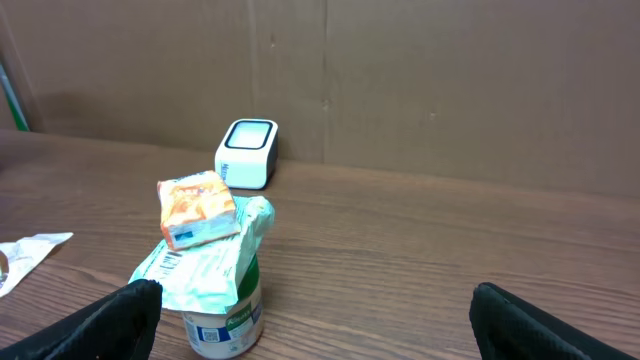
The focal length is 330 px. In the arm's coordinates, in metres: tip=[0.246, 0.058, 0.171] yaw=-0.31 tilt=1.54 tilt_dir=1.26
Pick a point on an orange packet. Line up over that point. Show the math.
Orange packet: at (198, 220)
Going straight down, the gripper lands: below the image
Error right in the image ≈ -0.085 m
Error up in the image ≈ 0.125 m
Image right, in the arm's axes = (cos(yaw), sin(yaw)) = (cos(-0.31), sin(-0.31)) = (0.952, -0.305)
Image up, in the arm's axes = (-sin(yaw), cos(yaw)) = (0.305, 0.952)
Move = error right × image right + error up × image up = -0.085 × (0.952, -0.305) + 0.125 × (0.305, 0.952) = (-0.043, 0.145) m
New position = tip + move = (0.246, 0.058) + (-0.043, 0.145) = (0.203, 0.203) m
Distance to move = √((-0.043)² + 0.145²) = 0.151 m
Lined up before the move (within 0.02 m)? 0.151 ≥ 0.02, so no
